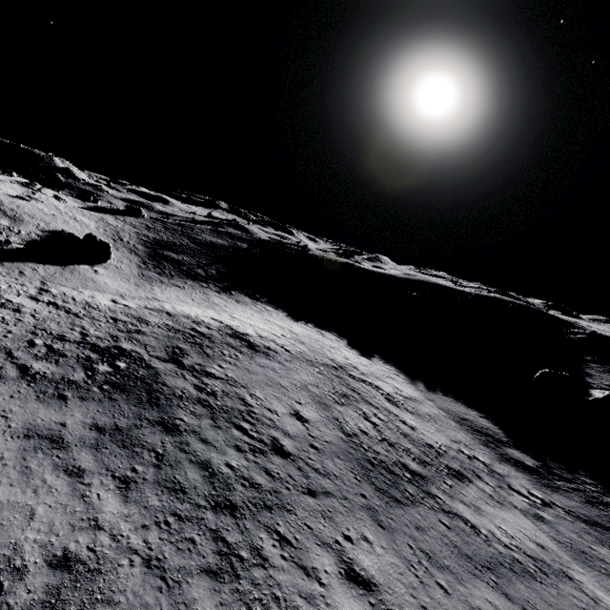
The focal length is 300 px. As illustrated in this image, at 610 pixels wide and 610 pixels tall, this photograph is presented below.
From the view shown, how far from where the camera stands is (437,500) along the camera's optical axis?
14.5m

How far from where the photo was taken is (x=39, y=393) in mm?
13258

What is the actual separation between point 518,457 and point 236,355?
66.9 feet

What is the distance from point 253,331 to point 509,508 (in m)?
21.0

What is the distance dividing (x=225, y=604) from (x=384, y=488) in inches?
325

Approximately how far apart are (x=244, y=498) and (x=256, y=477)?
1.10 m

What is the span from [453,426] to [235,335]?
18090mm

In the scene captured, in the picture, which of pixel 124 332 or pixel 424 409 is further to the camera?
pixel 424 409

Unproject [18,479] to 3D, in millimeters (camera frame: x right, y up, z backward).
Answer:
(-9075, -5542, -9664)

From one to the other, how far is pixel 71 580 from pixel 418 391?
24.7 meters

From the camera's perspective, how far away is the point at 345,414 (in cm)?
1891

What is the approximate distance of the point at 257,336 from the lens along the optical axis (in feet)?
86.8

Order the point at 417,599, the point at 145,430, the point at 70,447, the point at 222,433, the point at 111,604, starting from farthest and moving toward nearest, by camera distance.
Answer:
the point at 222,433, the point at 145,430, the point at 70,447, the point at 417,599, the point at 111,604

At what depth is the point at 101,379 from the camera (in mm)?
15242

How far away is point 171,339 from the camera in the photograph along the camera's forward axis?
21.2 metres

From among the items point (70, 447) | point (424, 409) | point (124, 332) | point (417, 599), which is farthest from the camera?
point (424, 409)

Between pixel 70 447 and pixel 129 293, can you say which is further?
pixel 129 293

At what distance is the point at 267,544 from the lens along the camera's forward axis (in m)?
10.2

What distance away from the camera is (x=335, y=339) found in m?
33.4

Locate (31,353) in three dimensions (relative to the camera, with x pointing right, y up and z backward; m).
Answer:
(-13.95, -2.46, -15.59)

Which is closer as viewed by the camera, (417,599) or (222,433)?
(417,599)

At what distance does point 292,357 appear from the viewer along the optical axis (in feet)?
79.4

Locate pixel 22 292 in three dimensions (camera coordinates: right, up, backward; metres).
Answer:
(-20.20, 0.92, -21.80)
